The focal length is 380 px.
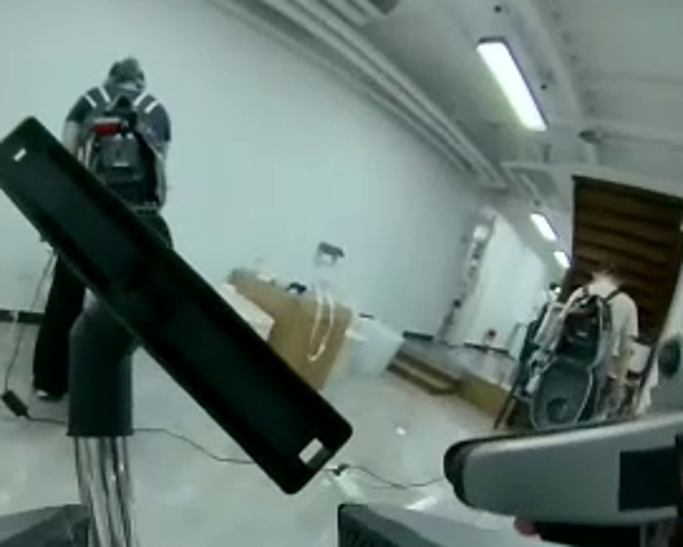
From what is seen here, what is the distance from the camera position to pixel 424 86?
11.709ft

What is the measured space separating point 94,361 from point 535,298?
7310 millimetres

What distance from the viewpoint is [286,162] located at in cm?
297.1

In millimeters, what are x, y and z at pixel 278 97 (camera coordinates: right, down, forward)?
(-415, -1342, 2795)

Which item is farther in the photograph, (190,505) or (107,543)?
(190,505)

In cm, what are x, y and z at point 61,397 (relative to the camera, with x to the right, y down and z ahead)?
(-118.3, 53.1, 128.5)

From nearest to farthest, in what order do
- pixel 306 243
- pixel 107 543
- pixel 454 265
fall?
pixel 107 543 → pixel 306 243 → pixel 454 265

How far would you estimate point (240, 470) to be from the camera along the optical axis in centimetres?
139.1

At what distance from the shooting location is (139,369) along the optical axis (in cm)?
188.6

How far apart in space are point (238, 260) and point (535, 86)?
9.442 ft

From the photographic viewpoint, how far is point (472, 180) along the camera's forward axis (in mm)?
5233

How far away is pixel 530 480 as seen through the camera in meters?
0.14

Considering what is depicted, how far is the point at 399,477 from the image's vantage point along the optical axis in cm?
187.6

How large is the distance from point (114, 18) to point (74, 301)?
1.77m

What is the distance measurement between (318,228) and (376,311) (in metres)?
1.37

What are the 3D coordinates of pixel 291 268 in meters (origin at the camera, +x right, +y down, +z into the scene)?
(-0.419, -0.047, 3.265)

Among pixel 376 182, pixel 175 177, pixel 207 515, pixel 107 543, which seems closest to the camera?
pixel 107 543

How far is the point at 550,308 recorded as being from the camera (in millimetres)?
5061

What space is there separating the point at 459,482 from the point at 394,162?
4.00m

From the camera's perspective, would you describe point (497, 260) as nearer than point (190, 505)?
No

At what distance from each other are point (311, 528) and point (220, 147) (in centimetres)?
235.9

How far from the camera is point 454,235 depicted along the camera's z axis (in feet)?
17.06

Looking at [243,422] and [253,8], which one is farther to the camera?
[253,8]
